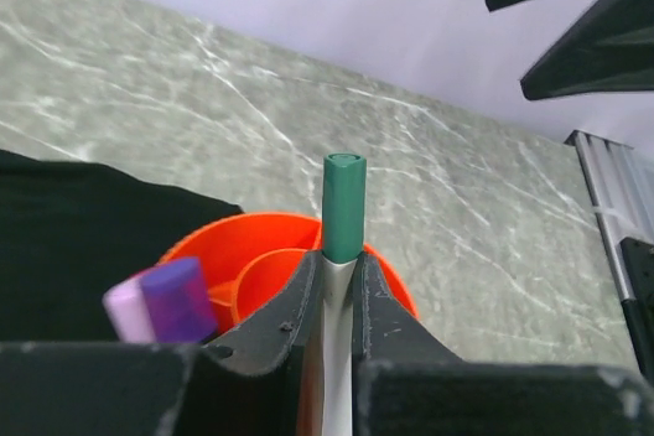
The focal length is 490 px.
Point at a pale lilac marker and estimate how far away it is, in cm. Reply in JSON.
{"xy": [123, 302], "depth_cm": 19.5}
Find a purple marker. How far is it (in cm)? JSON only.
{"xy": [172, 285], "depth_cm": 19.2}
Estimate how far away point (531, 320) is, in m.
0.425
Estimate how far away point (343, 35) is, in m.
0.586
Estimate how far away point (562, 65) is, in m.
0.213
